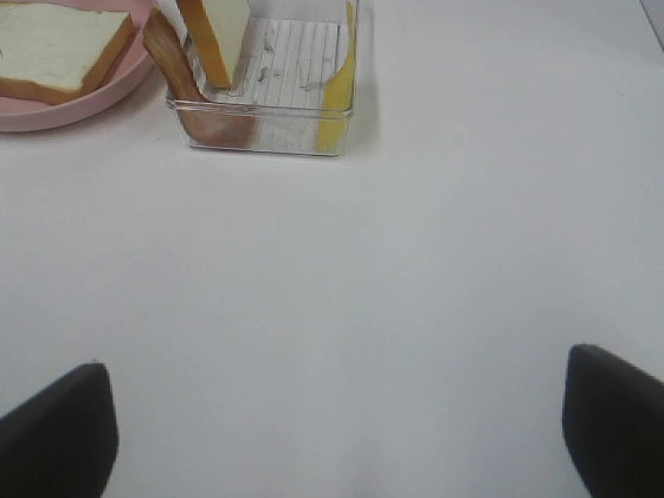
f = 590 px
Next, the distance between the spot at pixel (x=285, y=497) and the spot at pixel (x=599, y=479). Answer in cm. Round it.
~23 cm.
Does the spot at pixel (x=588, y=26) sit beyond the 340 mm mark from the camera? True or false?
True.
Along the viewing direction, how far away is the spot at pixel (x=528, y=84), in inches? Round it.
~20 in.
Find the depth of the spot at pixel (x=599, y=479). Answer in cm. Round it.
~11 cm.
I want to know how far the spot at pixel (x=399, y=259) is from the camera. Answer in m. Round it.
~0.40 m.
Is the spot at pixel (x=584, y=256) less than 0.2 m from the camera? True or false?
False.
